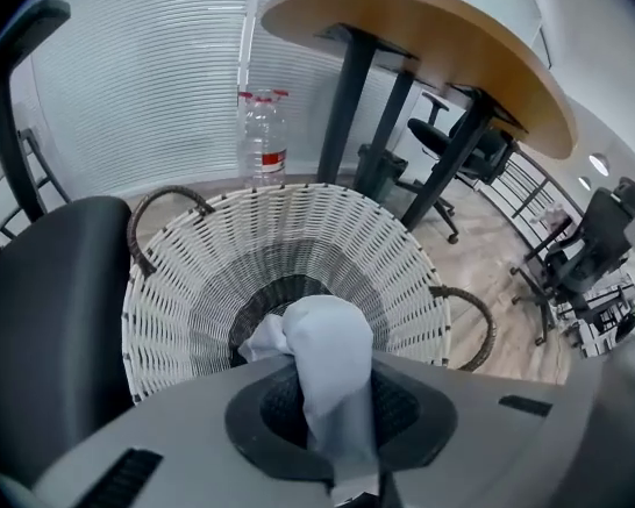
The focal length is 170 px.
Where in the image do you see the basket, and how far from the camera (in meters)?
(194, 276), 0.257 meters

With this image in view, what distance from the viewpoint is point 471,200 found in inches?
68.35

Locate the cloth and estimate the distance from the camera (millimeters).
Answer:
(325, 363), 83 millimeters

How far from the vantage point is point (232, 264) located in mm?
335

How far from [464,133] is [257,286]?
2.559 feet

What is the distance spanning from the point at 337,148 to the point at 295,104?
0.548 meters

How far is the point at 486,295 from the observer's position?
797mm

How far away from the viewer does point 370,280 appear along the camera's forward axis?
353 mm

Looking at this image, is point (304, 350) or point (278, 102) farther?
point (278, 102)

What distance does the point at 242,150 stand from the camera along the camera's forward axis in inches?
31.32

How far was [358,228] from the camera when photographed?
0.358 m

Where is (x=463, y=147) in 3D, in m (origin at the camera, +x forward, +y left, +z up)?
(0.420, -0.471, 0.365)

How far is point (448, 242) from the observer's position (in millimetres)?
1023

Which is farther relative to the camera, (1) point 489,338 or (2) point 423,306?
(2) point 423,306

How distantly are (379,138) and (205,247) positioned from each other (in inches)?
35.84

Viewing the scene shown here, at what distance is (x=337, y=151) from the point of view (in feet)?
1.813

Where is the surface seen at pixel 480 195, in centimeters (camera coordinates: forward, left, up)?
(205.7, -255.3, 96.8)

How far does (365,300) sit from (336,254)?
0.130 metres

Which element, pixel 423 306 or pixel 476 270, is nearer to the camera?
pixel 423 306
